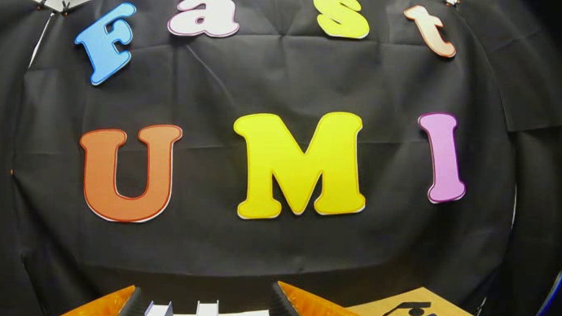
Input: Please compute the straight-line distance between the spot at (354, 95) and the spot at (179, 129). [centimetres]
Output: 48 cm
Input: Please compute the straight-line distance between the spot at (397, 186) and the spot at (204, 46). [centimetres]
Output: 69 cm
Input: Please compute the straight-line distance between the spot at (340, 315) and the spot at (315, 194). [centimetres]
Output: 53 cm
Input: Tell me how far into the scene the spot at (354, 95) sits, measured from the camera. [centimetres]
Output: 68 cm
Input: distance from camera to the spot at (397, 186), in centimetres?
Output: 66 cm
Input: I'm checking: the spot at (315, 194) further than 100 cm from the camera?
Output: No
